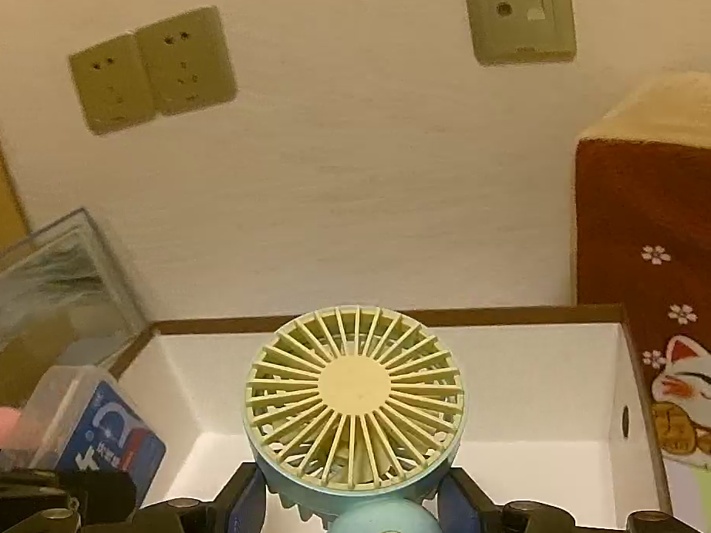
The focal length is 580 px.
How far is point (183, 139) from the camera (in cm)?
51.2
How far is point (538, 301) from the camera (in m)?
0.538
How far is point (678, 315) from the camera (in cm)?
30.9
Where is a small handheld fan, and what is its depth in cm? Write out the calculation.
Location: (354, 401)
Edges: (264, 476), (446, 471)
Span in the image = sqrt((446 - 264)^2 + (476 - 471)^2) = 182 px
True span ≈ 4.2 cm
Depth = focal length * true span / span in the image = 580 * 4.2 / 182 = 13.4 cm
